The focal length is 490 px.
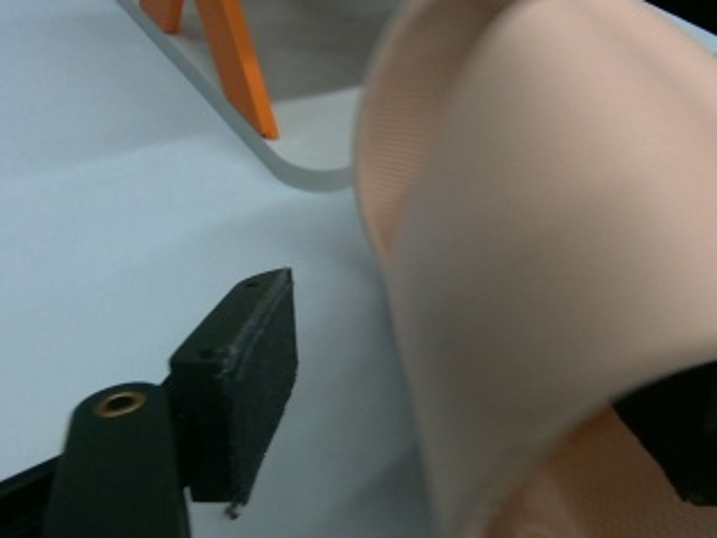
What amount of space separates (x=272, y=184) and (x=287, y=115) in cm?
4.4

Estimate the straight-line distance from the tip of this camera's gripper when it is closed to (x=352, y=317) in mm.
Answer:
66

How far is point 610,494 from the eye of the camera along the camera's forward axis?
4.18 inches

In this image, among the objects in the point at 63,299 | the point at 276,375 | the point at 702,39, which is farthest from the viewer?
the point at 702,39

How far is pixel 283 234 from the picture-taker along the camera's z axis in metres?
0.20

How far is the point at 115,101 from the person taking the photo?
24.5cm

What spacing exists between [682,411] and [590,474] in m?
0.05

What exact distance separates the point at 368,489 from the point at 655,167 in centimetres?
10.9

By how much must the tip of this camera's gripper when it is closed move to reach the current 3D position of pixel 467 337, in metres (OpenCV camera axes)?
(-0.002, 0.004, -0.030)

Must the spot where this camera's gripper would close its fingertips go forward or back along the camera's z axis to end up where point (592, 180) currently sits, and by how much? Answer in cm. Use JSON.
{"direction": "back", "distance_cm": 4.2}

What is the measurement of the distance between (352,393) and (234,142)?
138mm

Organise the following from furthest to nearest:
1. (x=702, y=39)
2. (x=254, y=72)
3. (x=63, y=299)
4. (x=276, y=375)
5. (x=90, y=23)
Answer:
(x=702, y=39) → (x=90, y=23) → (x=254, y=72) → (x=63, y=299) → (x=276, y=375)

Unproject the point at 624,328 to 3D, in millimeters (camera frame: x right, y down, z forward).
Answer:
(35, 8, 61)

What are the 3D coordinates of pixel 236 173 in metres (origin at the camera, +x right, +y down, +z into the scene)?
(-0.053, -0.042, 0.218)

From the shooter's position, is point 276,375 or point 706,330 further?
point 276,375

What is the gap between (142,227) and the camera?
0.627 feet

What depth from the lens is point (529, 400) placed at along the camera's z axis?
69mm

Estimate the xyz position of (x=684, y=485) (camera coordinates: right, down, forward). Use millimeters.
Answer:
(48, 32, 67)

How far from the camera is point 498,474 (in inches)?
2.86

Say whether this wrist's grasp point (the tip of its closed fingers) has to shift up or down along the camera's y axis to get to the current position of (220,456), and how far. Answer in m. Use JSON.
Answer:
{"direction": "down", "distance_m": 0.020}

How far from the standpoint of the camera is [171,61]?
0.28 meters

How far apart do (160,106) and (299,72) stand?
7.3 cm

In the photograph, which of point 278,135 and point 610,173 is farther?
point 278,135

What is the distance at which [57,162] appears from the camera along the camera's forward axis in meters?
0.21

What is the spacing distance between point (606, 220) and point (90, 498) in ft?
0.24

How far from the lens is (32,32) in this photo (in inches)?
10.98

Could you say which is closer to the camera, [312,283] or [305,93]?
[312,283]
